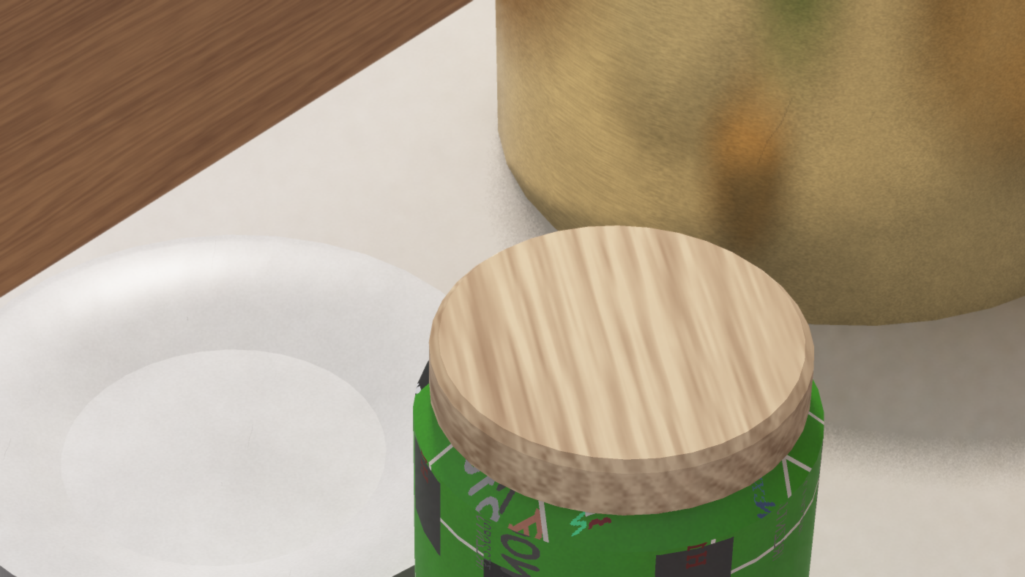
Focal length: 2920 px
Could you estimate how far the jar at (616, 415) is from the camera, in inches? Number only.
23.0
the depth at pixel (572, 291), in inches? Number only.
24.2
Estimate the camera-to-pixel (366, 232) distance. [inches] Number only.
32.6
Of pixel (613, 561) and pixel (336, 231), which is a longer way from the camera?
pixel (336, 231)
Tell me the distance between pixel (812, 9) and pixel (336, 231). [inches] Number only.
6.6
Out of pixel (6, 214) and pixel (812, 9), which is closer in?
pixel (812, 9)
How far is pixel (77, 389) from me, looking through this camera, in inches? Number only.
30.1
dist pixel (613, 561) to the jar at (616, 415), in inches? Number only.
1.2
